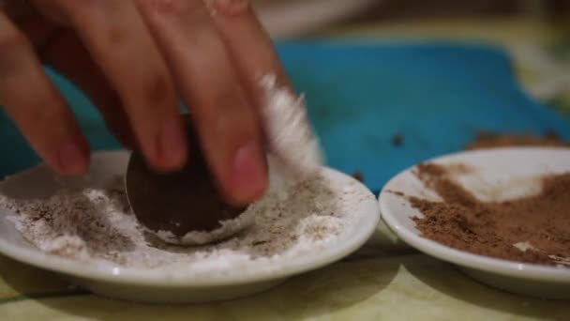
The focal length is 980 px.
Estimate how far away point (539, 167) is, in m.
0.352
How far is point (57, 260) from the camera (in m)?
0.258
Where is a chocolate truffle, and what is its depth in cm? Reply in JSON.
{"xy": [181, 200], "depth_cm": 28.7}
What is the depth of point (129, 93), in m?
0.259
